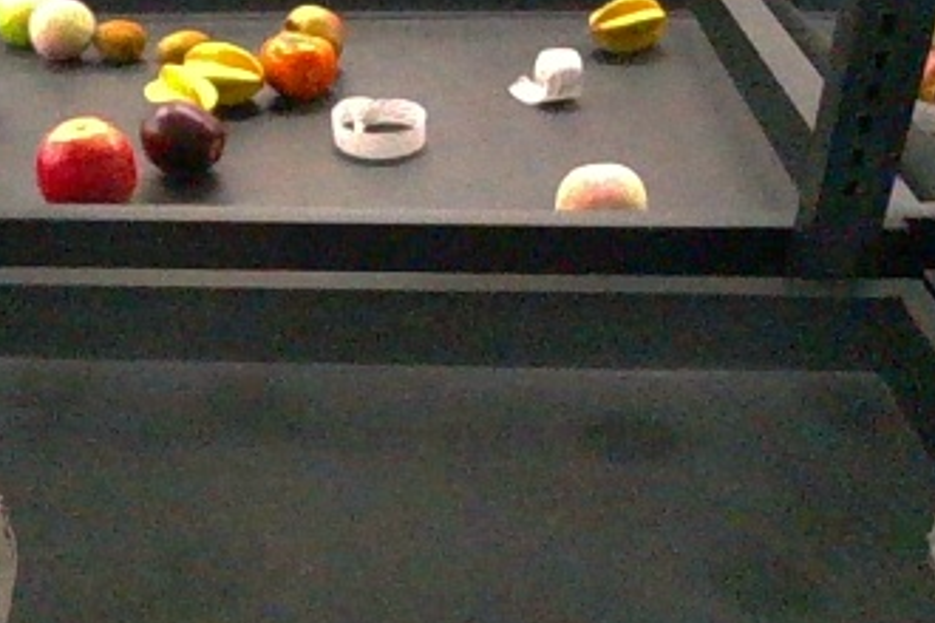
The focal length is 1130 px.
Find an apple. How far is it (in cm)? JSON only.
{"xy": [86, 162], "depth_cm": 103.1}
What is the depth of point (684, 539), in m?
0.698
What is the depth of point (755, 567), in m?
0.679
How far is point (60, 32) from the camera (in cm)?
139.6
